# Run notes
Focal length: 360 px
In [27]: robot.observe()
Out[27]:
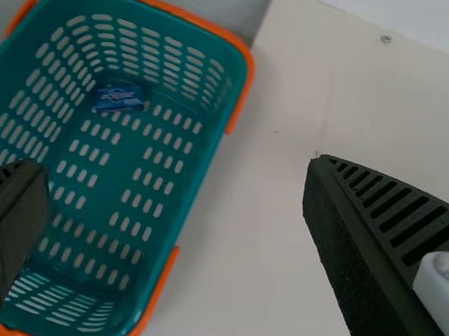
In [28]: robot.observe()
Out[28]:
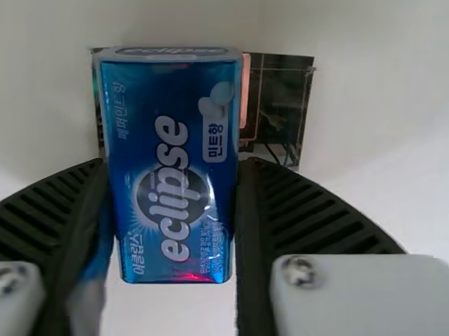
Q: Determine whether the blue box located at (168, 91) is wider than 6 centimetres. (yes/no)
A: No
